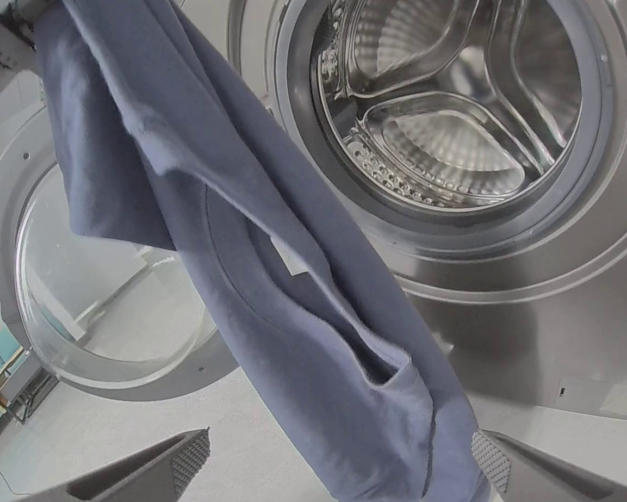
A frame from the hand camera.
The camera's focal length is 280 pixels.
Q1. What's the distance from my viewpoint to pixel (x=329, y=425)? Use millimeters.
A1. 210 millimeters

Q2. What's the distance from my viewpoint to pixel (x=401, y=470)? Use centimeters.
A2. 24.0 centimeters

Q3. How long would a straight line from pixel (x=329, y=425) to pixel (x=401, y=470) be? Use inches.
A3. 4.9 inches

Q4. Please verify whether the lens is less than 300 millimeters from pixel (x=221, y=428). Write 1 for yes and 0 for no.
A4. 0

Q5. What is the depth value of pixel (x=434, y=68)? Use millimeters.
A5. 431 millimeters

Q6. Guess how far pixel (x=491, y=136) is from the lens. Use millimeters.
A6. 439 millimeters

